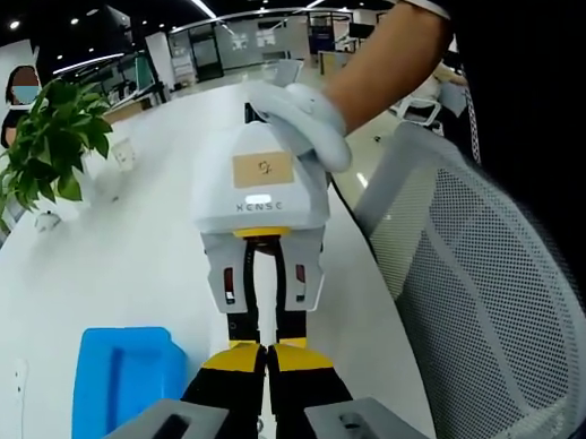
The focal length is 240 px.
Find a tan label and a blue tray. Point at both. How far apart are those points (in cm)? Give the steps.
Tan label: pixel (266, 168), depth ≈ 9.8 cm
Blue tray: pixel (130, 368), depth ≈ 21.7 cm
Difference in the image plane ≈ 24.2 cm
Depth difference = 21.7 - 9.8 = 11.9 cm
Straight-line distance = sqrt(difference in the image plane^2 + depth difference^2) = sqrt(24.2^2 + 11.9^2) = 27.0 cm
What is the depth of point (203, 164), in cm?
10.4
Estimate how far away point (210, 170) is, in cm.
10.1
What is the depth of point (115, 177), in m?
0.590
